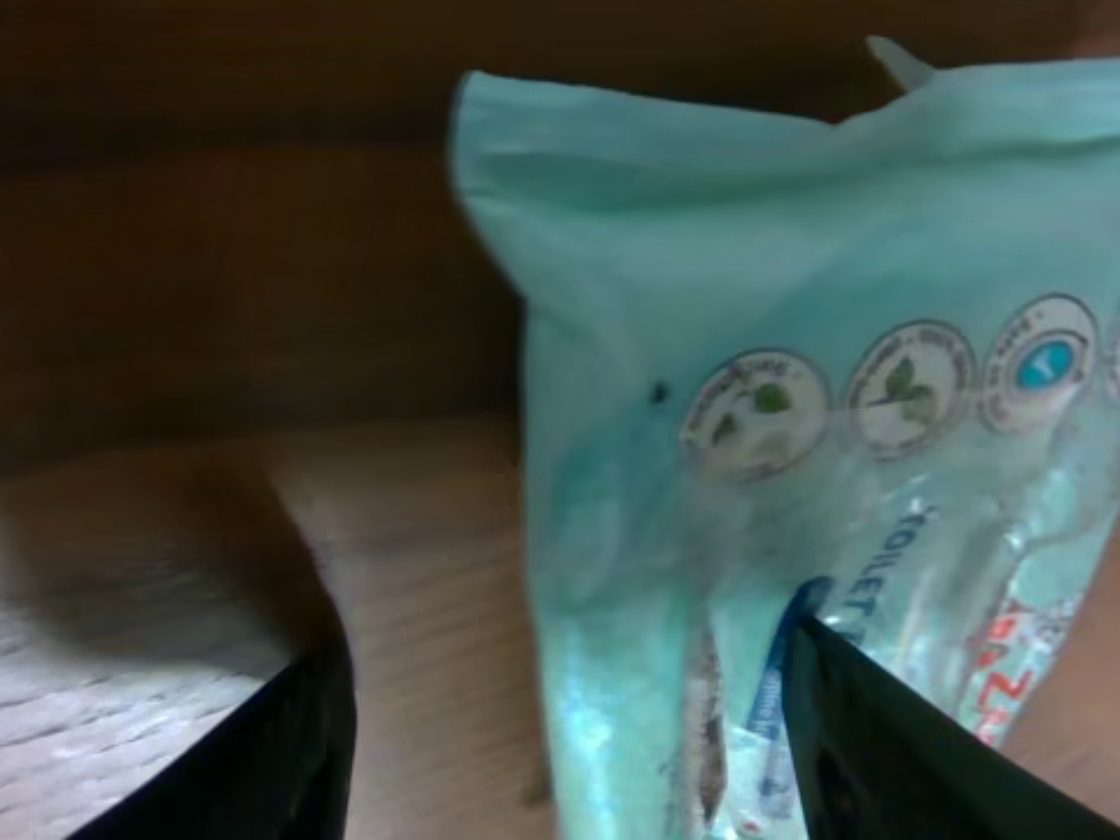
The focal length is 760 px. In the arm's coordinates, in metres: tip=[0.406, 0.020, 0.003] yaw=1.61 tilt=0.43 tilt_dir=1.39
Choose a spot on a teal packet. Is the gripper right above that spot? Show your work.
Teal packet: at (848, 302)
Where the gripper would land: (503, 621)
Offset right in the image ≈ 0.045 m
Offset up in the image ≈ 0.043 m
Image right, in the arm's axes = (cos(yaw), sin(yaw)) = (cos(1.61), sin(1.61)) = (-0.039, 0.999)
Image up, in the arm's axes = (-sin(yaw), cos(yaw)) = (-0.999, -0.039)
Move = offset right · image right + offset up · image up = 0.045 · (-0.039, 0.999) + 0.043 · (-0.999, -0.039) = (-0.045, 0.043) m
Goal = tip + move = (0.406, 0.020) + (-0.045, 0.043) = (0.361, 0.063) m
Distance to move = √((-0.045)² + 0.043²) = 0.062 m
Lined up (within 0.02 m)? 0.062 ≥ 0.02, so no
